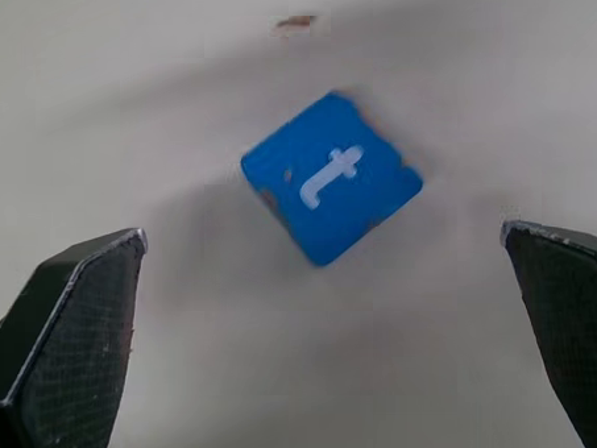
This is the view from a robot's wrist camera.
Q1. Give me the range from the camera to the block @ column 330, row 191.
A: 69 millimeters
B: 113 millimeters
A1. B

Q2. How far off is the point at column 235, row 100 from whoever took this picture?
A: 129 millimeters
B: 274 millimeters
A2. A

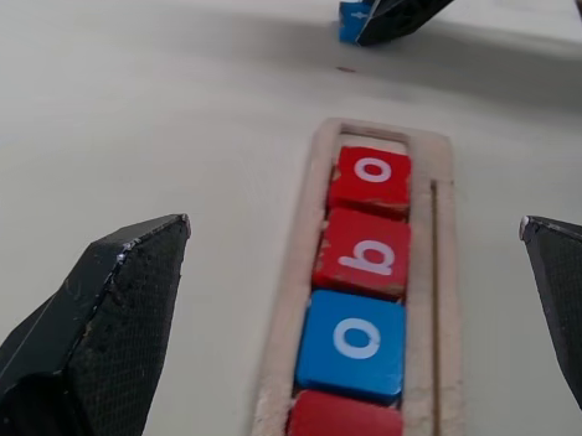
Q3. Give me the range from the camera to the point at column 536, row 149.
A: 362 millimeters
B: 228 millimeters
C: 143 millimeters
A3. B

Q4. How far off is the long pale-wood tray @ column 436, row 269 from whoever took this picture?
A: 578 millimeters
B: 176 millimeters
C: 319 millimeters
D: 97 millimeters
A4. B

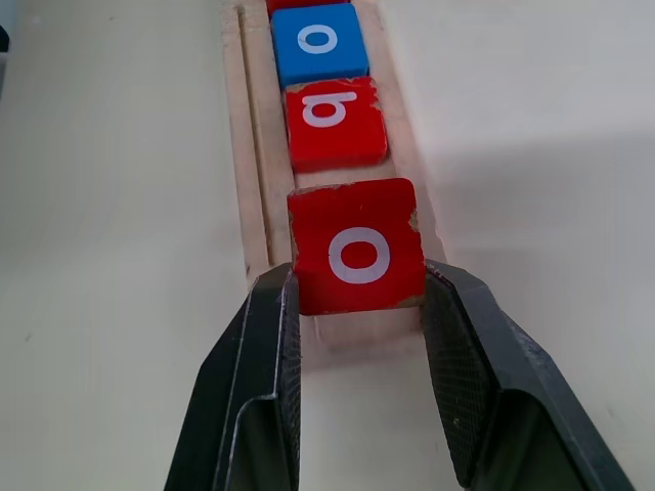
Q5. Give me the range from the camera to the point at column 248, row 186.
A: 131 millimeters
B: 187 millimeters
A5. A

Q6. How far off is the point at column 301, row 153 from whoever took this picture?
A: 34 millimeters
B: 18 millimeters
C: 66 millimeters
D: 127 millimeters
A6. D

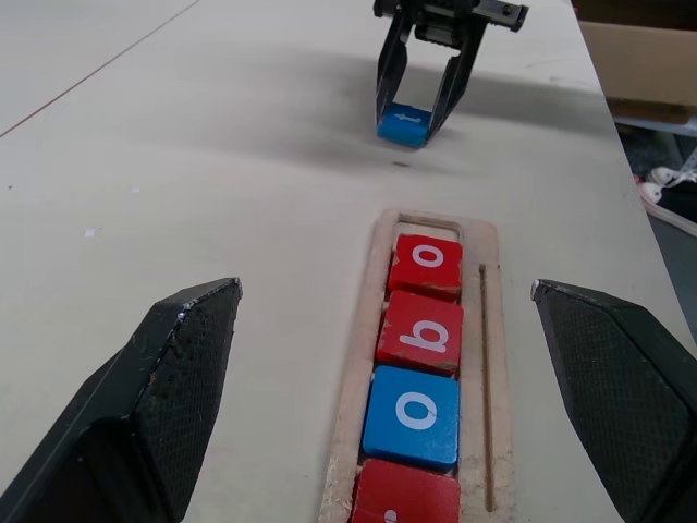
Q7. Give me the range from the camera to the red block @ column 405, row 498.
A: 80 millimeters
B: 316 millimeters
C: 200 millimeters
D: 127 millimeters
A7. D

Q8. How far off is the wooden tray @ column 359, row 361 from whoever took this picture?
A: 164 millimeters
B: 348 millimeters
A8. A

